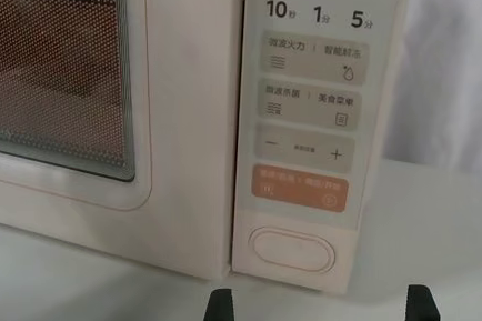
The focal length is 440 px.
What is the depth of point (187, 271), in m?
0.314
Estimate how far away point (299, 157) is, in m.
0.258
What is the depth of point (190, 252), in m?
0.305
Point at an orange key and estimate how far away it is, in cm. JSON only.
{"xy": [300, 187], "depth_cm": 26.6}
